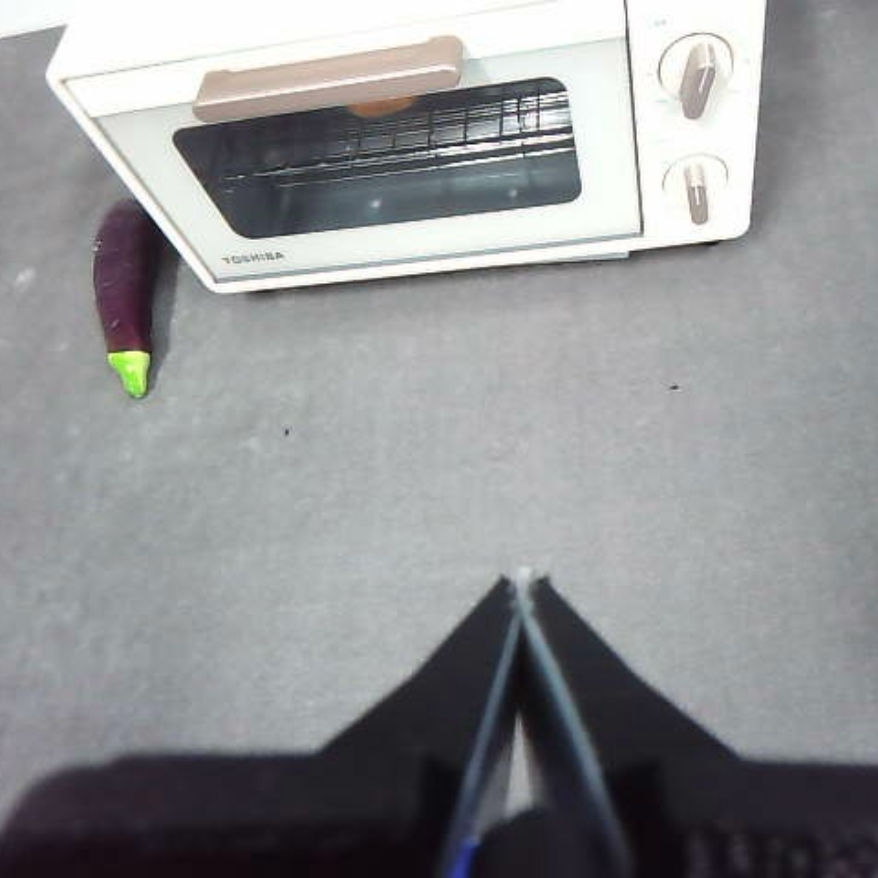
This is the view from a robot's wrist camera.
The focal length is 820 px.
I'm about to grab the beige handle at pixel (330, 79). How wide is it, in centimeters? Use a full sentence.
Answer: The beige handle at pixel (330, 79) has a width of 2.3 cm.
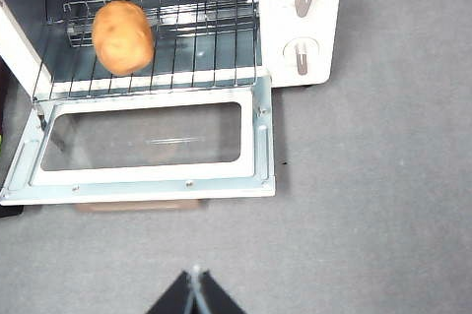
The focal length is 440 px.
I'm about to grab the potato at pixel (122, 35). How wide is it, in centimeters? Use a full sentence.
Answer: The potato at pixel (122, 35) has a width of 6.4 cm.
